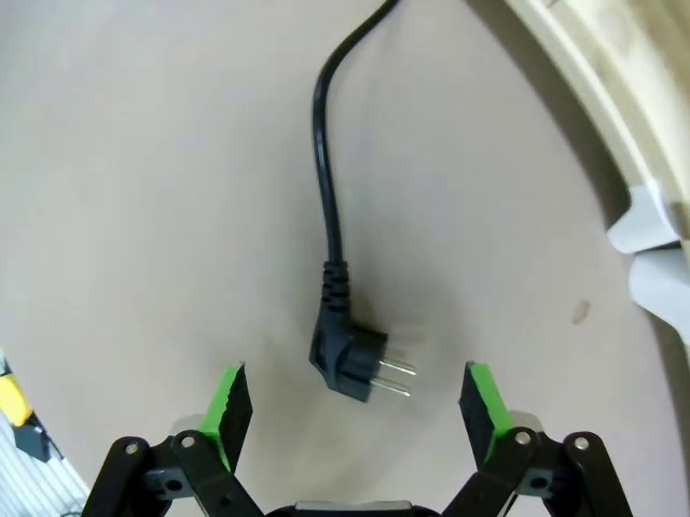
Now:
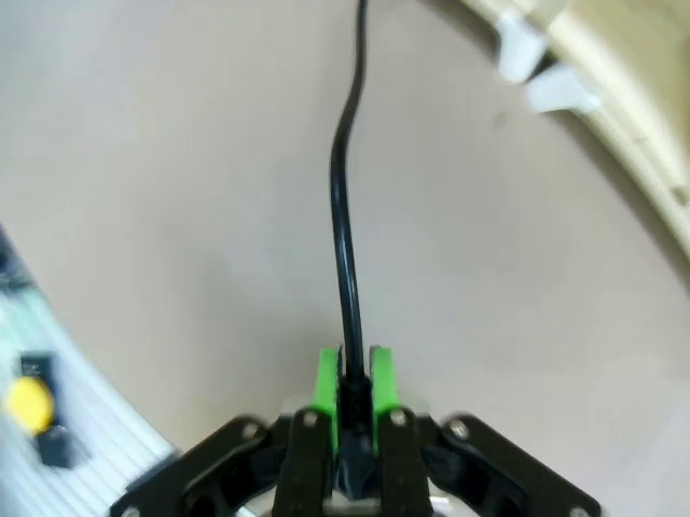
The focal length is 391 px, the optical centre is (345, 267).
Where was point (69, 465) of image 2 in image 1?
[44, 459]
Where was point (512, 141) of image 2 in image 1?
[584, 343]
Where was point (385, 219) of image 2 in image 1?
[387, 421]
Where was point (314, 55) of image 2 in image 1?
[357, 158]
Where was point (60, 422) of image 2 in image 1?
[35, 423]
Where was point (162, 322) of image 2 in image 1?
hidden
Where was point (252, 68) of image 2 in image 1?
[261, 160]
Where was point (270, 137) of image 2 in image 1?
[265, 283]
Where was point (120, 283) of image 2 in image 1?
[80, 396]
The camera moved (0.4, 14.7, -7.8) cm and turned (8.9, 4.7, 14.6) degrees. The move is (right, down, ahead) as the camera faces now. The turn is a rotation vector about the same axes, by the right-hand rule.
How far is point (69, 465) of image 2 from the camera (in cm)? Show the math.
Match in image 1: (44, 459)
Lens distortion: too large to triangulate
Depth by eye ≈ 34.9 cm
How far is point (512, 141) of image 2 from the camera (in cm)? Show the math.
Match in image 1: (584, 343)
Lens distortion: too large to triangulate
Depth by eye ≈ 29.0 cm
